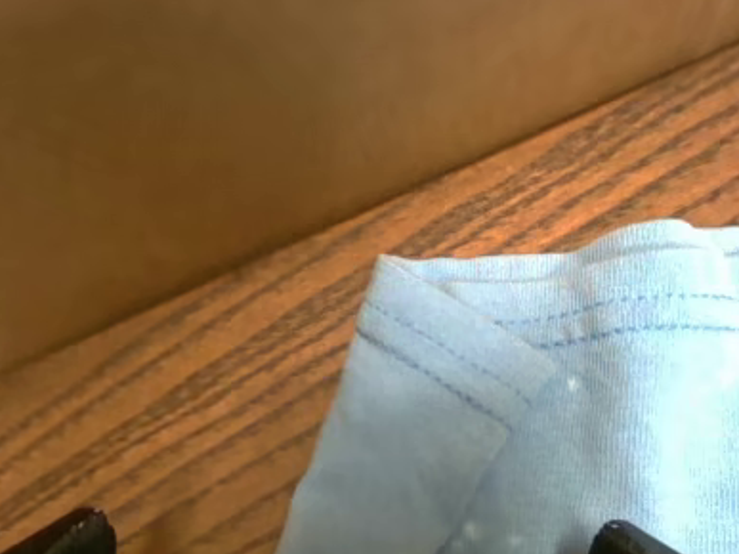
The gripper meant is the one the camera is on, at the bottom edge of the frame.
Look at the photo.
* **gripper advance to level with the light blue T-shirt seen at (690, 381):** 3.3 cm
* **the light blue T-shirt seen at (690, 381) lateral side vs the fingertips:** Right
